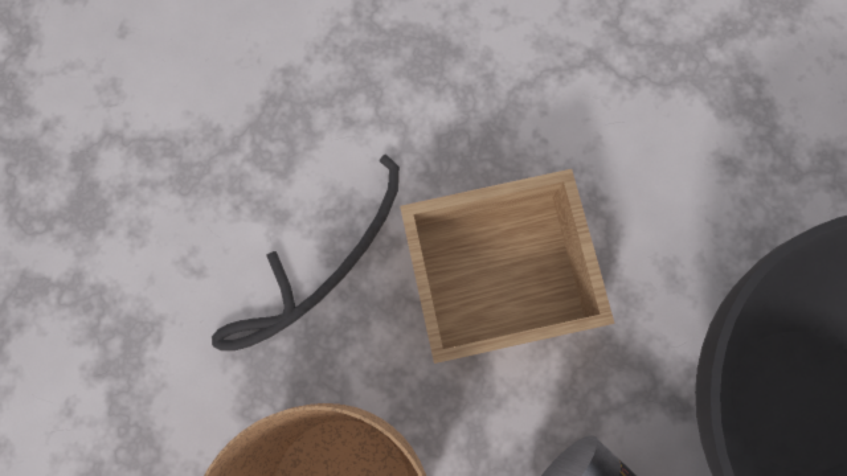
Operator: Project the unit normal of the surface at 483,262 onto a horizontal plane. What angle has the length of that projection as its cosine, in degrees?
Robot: 90 degrees
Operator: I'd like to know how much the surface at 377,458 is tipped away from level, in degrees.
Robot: 0 degrees
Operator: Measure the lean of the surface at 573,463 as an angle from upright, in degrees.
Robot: 0 degrees
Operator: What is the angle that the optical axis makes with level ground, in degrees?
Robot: 79 degrees
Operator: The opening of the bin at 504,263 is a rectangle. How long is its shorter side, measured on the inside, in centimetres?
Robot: 7 cm
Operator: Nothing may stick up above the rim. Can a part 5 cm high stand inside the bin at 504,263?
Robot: nope
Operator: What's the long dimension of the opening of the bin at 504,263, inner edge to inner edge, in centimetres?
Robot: 8 cm
